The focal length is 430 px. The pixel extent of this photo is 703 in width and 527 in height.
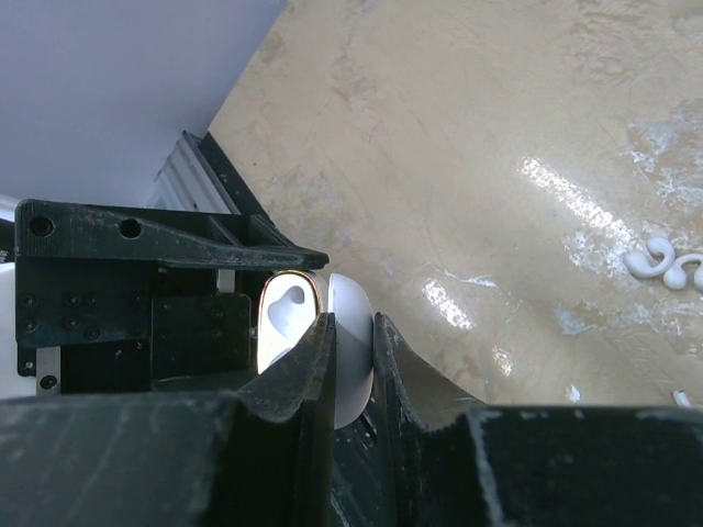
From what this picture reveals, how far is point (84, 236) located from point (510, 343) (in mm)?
271

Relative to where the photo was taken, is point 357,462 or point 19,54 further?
point 19,54

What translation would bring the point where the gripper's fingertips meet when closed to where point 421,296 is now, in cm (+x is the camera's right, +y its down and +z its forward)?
(5.3, 0.5, 21.8)

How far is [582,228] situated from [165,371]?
0.277 metres

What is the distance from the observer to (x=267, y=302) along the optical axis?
0.156m

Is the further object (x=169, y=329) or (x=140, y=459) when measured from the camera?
(x=169, y=329)

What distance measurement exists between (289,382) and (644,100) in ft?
1.067

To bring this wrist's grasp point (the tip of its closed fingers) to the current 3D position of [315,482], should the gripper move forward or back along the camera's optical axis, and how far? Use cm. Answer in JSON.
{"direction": "back", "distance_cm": 7.8}

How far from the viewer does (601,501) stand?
0.029 meters

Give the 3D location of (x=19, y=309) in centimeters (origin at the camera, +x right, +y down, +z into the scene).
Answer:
(-13.4, 1.5, 16.7)

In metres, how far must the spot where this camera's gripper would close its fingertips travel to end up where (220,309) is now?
0.099

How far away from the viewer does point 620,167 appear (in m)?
0.293

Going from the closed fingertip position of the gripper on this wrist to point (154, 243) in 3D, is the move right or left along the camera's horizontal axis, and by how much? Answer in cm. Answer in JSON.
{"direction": "left", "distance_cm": 8.1}

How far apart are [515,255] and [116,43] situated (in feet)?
1.829

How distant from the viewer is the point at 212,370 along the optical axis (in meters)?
0.220

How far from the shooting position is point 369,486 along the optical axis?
1.164 feet

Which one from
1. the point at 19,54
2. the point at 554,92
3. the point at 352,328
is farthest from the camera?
the point at 19,54

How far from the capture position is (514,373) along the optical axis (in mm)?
308

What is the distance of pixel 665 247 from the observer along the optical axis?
0.259m

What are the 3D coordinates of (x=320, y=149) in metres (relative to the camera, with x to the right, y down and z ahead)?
(-0.045, -0.134, 0.481)

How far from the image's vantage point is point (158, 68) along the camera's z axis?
23.19 inches

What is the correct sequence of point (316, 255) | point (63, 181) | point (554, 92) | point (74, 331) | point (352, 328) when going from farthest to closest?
1. point (63, 181)
2. point (554, 92)
3. point (74, 331)
4. point (316, 255)
5. point (352, 328)

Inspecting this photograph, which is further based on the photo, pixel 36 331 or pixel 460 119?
pixel 460 119

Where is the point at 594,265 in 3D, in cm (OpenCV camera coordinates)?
(15.9, -0.3, 29.1)

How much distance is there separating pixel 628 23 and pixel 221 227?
32.2cm

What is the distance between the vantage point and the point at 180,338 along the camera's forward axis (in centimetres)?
21.1

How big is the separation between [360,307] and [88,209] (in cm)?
11.7
